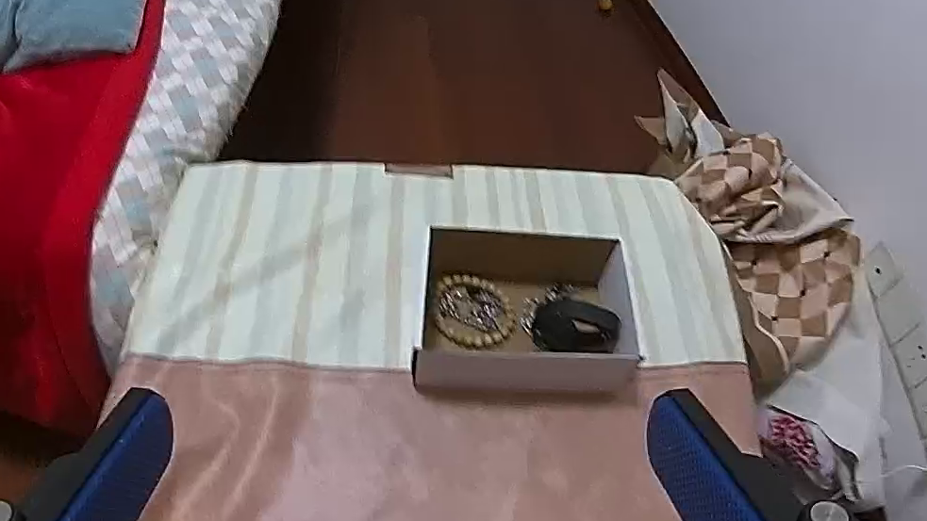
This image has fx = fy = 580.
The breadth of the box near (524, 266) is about 18.5cm.
